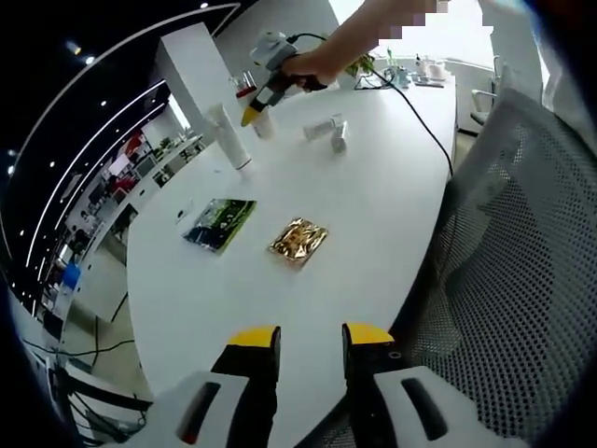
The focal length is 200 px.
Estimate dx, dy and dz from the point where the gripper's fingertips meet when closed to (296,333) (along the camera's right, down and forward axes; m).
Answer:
(-0.009, 0.044, 0.050)

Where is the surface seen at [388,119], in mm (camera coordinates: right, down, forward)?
(211, -305, 422)

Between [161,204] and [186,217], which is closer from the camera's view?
[186,217]

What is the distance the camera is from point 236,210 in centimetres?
34.6

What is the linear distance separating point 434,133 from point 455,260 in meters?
0.326

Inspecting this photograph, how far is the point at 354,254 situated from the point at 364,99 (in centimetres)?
71.3

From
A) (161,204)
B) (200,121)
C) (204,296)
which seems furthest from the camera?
(200,121)

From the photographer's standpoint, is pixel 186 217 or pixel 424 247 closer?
pixel 424 247

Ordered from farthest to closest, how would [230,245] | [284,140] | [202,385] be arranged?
[284,140]
[230,245]
[202,385]

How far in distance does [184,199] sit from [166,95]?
5.762 meters

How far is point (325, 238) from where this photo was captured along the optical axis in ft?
0.782

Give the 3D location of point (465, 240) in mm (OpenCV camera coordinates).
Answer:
(170, 5, 164)

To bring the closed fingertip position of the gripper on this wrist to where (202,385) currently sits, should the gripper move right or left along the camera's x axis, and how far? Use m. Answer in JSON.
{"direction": "left", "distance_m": 0.037}

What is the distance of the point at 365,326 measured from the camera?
0.102m

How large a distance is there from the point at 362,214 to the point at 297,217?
0.302 ft

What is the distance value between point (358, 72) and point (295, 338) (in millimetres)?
1187

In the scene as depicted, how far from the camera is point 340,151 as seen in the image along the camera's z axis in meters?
0.368

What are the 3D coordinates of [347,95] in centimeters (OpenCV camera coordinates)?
(18.3, -64.9, 73.1)

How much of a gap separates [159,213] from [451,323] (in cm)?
81.2

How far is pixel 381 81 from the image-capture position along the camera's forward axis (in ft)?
2.497

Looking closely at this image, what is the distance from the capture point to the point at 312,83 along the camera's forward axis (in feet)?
0.924

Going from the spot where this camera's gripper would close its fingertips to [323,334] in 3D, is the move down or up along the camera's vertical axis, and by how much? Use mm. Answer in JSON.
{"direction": "down", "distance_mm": 41}

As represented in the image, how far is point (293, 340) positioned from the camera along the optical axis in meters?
0.171

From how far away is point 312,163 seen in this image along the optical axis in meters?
0.368

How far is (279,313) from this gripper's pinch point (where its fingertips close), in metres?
0.081

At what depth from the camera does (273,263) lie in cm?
24.0

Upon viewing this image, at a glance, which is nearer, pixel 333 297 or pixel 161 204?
pixel 333 297
